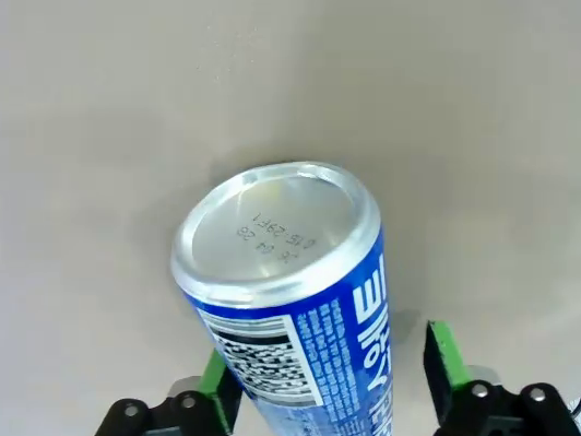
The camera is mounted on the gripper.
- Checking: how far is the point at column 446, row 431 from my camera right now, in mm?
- about 77 millimetres
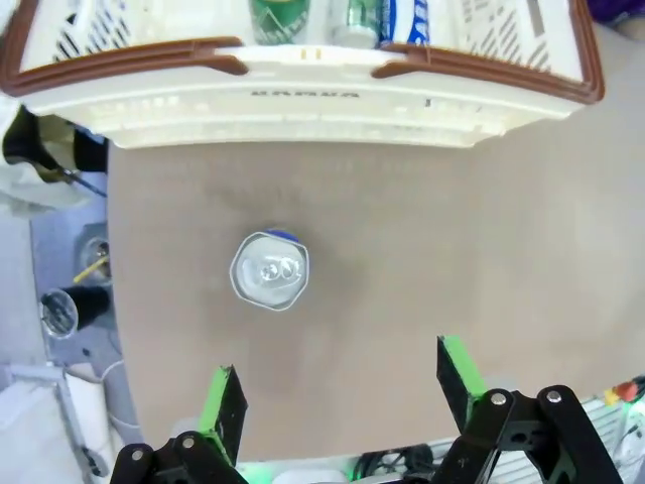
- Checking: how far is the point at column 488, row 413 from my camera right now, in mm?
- about 90 millimetres
